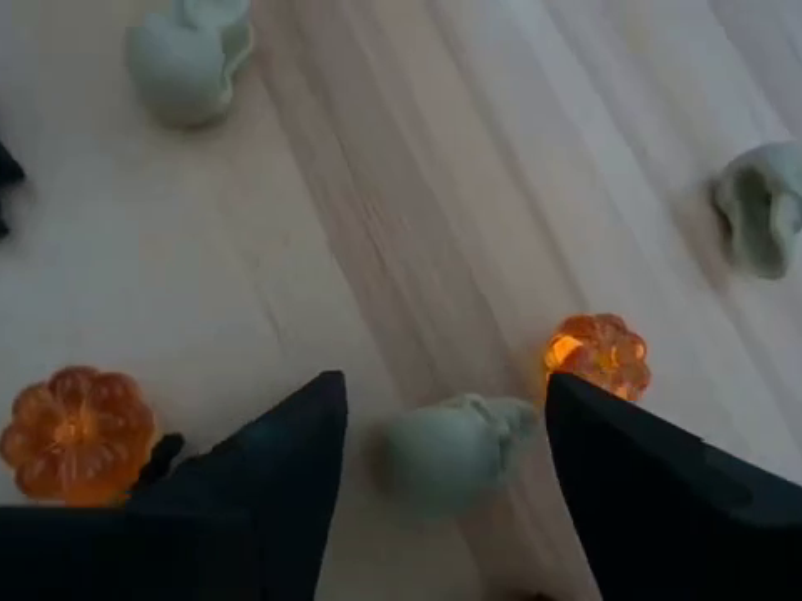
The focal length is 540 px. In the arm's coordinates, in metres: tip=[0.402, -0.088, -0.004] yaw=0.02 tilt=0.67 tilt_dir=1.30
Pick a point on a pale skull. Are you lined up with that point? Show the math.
Pale skull: at (456, 449)
Where the gripper would land if lowered straight down: (444, 395)
Error right in the image ≈ -0.003 m
Error up in the image ≈ -0.011 m
Image right, in the arm's axes = (cos(yaw), sin(yaw)) = (cos(0.02), sin(0.02)) = (1.000, 0.020)
Image up, in the arm's axes = (-sin(yaw), cos(yaw)) = (-0.020, 1.000)
Move = error right × image right + error up × image up = -0.003 × (1.000, 0.020) + (-0.011) × (-0.020, 1.000) = (-0.003, -0.011) m
New position = tip + move = (0.402, -0.088) + (-0.003, -0.011) = (0.399, -0.099) m
Distance to move = √((-0.003)² + (-0.011)²) = 0.011 m
Lined up (within 0.02 m)? 0.011 < 0.02, so yes
